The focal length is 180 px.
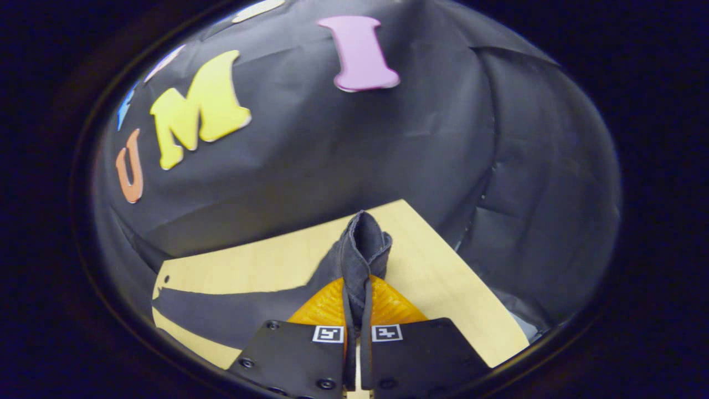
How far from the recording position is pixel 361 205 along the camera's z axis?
1.855 ft

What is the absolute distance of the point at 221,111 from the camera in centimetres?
29.1

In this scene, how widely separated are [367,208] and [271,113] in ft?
1.402

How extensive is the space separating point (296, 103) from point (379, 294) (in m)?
0.442

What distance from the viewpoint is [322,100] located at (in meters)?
0.354

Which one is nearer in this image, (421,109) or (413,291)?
(413,291)

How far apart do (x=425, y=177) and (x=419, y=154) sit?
0.093 meters

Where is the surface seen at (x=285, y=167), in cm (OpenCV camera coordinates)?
(-18.0, -10.8, 42.2)

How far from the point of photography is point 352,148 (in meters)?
0.451

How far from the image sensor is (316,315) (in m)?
0.080

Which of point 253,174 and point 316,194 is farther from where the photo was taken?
point 316,194

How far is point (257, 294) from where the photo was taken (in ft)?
1.001

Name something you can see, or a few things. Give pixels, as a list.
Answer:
- bunched waist (363, 244)

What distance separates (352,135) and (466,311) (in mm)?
509

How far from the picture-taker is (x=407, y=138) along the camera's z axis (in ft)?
1.566

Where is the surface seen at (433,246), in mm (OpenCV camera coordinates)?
(176, 109, 364)

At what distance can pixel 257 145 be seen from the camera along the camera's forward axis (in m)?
0.367

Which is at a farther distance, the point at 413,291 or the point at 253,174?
the point at 253,174
